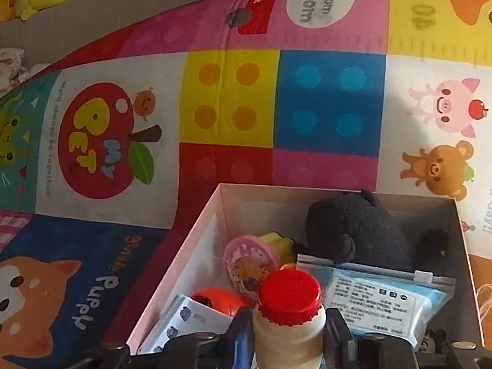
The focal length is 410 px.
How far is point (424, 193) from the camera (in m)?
0.373
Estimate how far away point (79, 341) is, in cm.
29.2
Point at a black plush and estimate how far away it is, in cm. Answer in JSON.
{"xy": [347, 226], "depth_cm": 27.0}
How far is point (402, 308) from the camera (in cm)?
21.8
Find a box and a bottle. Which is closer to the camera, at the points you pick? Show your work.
Box: pixel (236, 211), depth ≈ 34.7 cm
Bottle: pixel (288, 316), depth ≈ 11.2 cm
Depths: 11.2 < 34.7
Answer: bottle
